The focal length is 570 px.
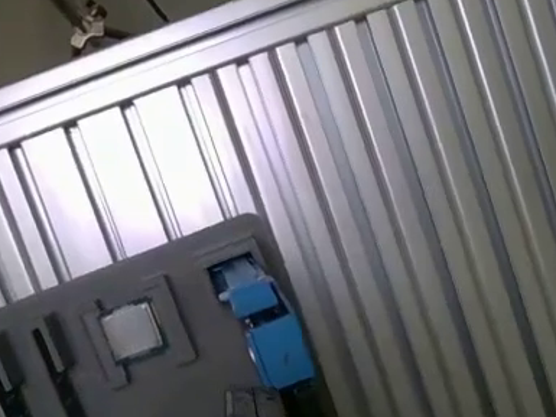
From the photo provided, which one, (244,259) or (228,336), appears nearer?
(244,259)

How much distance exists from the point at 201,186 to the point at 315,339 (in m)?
0.13

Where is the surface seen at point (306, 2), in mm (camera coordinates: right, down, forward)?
(17, -131, 375)

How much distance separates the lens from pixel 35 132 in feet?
1.17

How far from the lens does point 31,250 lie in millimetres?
358

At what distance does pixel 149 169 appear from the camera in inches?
14.41

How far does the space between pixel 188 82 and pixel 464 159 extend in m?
0.18

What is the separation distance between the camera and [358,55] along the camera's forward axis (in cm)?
37.8

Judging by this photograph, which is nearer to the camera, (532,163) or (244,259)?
(244,259)

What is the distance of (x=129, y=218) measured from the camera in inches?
14.36

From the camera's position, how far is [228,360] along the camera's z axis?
36.5cm

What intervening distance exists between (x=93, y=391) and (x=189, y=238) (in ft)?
0.39

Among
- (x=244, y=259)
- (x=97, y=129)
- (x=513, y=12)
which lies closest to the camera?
(x=244, y=259)

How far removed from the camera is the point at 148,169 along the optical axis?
36.6 centimetres

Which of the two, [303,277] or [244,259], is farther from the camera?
[303,277]

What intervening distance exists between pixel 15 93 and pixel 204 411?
0.24 meters

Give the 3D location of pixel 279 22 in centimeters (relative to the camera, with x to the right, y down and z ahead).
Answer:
(0.0, -11.8, 37.3)

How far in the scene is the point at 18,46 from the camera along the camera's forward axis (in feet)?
3.41

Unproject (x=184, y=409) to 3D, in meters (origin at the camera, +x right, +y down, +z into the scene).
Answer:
(-0.061, 0.132, 0.363)

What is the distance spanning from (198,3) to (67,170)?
79.0 cm

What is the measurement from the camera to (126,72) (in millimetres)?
363

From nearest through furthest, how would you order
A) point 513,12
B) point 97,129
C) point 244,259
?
point 244,259, point 97,129, point 513,12

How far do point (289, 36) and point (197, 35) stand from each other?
0.193ft
